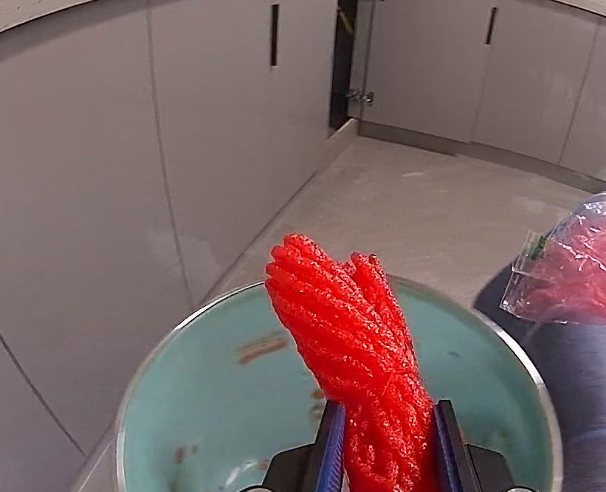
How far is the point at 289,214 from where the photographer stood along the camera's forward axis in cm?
142.1

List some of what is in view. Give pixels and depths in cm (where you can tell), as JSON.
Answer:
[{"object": "teal bowl", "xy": [209, 394], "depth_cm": 27.9}, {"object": "red foam net", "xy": [363, 394]}]

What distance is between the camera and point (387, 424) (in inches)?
4.14

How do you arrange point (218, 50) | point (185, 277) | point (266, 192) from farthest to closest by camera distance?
point (266, 192)
point (185, 277)
point (218, 50)

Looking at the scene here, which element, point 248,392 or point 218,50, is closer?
point 248,392

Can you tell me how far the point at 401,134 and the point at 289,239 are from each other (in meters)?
1.803

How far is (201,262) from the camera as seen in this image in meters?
0.973

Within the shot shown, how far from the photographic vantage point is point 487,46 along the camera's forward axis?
1.484 m

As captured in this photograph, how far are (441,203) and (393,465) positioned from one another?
149.8 cm

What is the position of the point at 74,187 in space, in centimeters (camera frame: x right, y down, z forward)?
(-32.3, -8.9, 58.1)

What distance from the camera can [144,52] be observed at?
62.3 cm

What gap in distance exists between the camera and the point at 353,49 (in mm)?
1714

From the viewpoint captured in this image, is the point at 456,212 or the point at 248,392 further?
the point at 456,212

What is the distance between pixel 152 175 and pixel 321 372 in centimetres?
68.8

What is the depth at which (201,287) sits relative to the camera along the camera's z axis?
998 mm

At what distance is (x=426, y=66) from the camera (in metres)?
1.629

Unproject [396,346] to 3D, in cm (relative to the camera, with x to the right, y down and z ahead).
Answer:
(2.6, 2.8, 12.5)

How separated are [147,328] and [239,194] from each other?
0.385 metres
